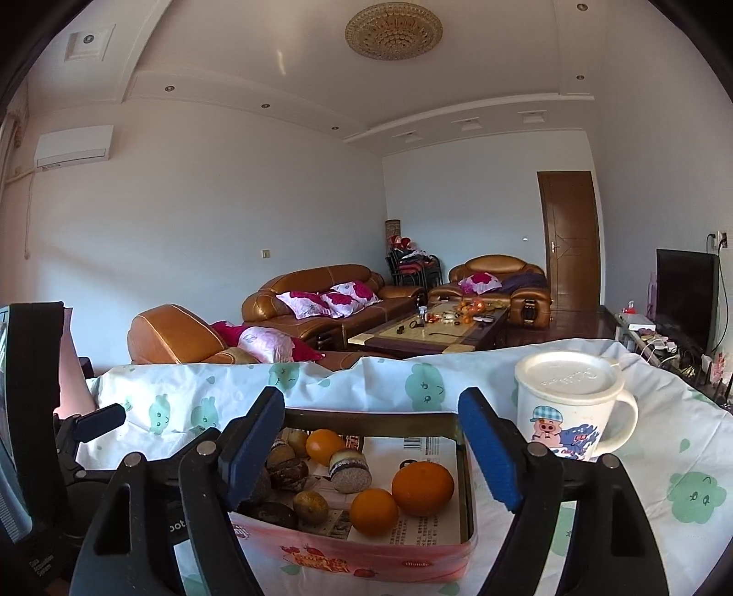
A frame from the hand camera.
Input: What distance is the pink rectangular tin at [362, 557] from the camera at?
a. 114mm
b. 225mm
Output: a. 114mm
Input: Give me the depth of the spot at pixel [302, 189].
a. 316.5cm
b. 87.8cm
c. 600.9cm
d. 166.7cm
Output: a. 316.5cm
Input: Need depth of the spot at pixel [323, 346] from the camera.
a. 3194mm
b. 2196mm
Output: b. 2196mm
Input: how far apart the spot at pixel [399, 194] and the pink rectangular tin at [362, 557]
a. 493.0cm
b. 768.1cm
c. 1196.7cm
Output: a. 493.0cm
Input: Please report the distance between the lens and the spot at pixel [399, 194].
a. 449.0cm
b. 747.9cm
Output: a. 449.0cm
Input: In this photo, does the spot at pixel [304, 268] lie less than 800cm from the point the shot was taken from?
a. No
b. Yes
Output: b. Yes
